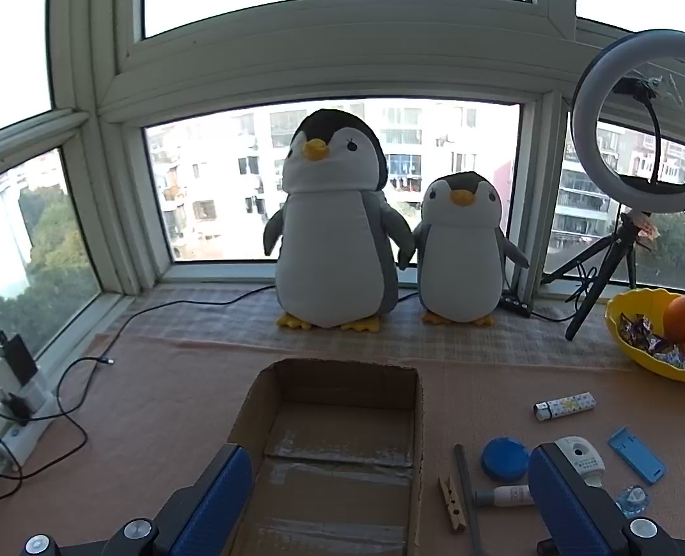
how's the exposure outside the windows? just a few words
very bright, mostly blown out
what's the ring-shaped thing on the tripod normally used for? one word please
lighting
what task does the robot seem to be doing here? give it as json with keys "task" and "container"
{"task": "putting small items from the table into a container", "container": "open cardboard box"}
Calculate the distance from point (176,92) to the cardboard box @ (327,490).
Roughly 58.1 centimeters.
